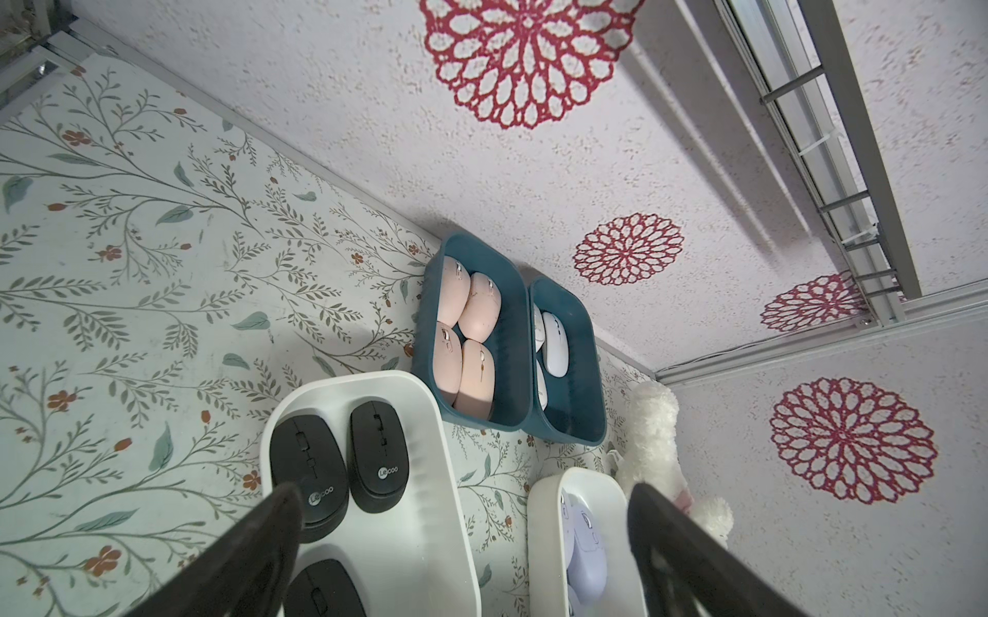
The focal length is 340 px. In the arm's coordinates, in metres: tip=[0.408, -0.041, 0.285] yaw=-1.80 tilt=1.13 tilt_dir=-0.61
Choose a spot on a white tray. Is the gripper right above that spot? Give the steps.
White tray: at (403, 549)
Going straight down, the gripper lands at: (264, 515)
Error right in the image ≈ 0.131 m
Error up in the image ≈ -0.027 m
Image right, in the arm's axes = (cos(yaw), sin(yaw)) = (cos(-1.80), sin(-1.80)) = (-0.227, -0.974)
Image up, in the arm's axes = (-sin(yaw), cos(yaw)) = (0.974, -0.227)
Move = error right × image right + error up × image up = 0.131 × (-0.227, -0.974) + (-0.027) × (0.974, -0.227) = (-0.056, -0.121) m
New position = tip + move = (0.408, -0.041) + (-0.056, -0.121) = (0.352, -0.162) m
Distance to move = √((-0.056)² + (-0.121)²) = 0.133 m
Lined up (within 0.02 m)? 0.133 ≥ 0.02, so no
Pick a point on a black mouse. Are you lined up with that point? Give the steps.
Black mouse: at (378, 448)
Going straight down, the gripper lands at: (264, 515)
Error right in the image ≈ 0.082 m
Error up in the image ≈ 0.054 m
Image right, in the arm's axes = (cos(yaw), sin(yaw)) = (cos(-1.80), sin(-1.80)) = (-0.227, -0.974)
Image up, in the arm's axes = (-sin(yaw), cos(yaw)) = (0.974, -0.227)
Move = error right × image right + error up × image up = 0.082 × (-0.227, -0.974) + 0.054 × (0.974, -0.227) = (0.034, -0.092) m
New position = tip + move = (0.408, -0.041) + (0.034, -0.092) = (0.442, -0.133) m
Distance to move = √(0.034² + (-0.092)²) = 0.098 m
Lined up (within 0.02 m)? 0.098 ≥ 0.02, so no
